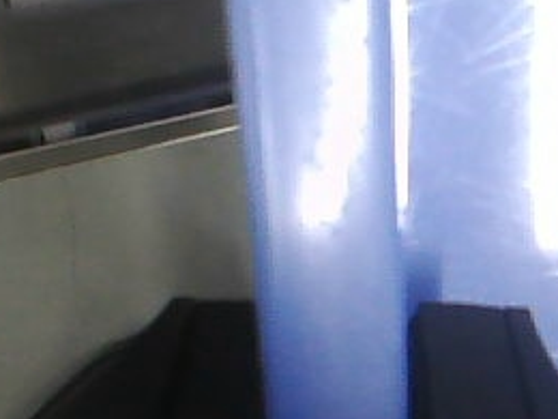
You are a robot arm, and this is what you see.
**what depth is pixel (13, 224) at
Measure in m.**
Estimated at 1.041 metres.

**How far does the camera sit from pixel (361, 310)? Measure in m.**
0.095 metres, roughly.

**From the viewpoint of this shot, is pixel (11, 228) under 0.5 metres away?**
nope

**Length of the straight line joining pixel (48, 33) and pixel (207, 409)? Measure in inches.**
Just about 7.2 inches.

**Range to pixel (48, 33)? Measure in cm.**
Its depth is about 25.8 centimetres.

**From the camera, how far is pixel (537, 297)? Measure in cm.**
13.6 centimetres from the camera.

